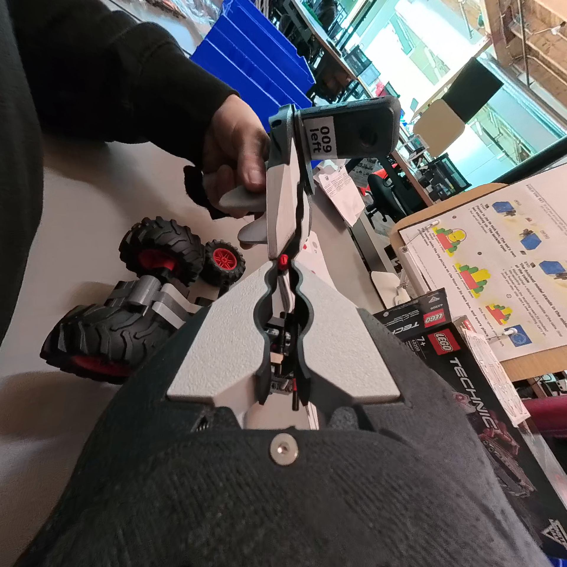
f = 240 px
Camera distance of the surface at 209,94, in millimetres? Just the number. 213
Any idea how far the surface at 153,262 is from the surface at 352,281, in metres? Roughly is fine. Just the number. 0.41
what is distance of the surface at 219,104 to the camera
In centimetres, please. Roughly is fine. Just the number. 21
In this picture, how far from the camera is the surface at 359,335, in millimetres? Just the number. 82
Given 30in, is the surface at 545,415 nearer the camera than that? yes
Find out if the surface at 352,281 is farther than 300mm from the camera yes
